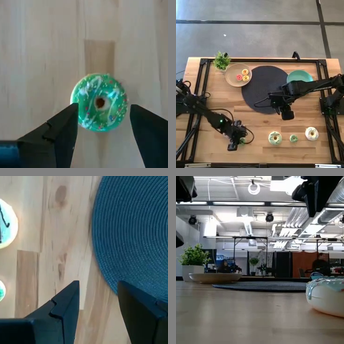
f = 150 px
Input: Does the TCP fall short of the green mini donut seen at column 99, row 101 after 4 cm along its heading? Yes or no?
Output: No
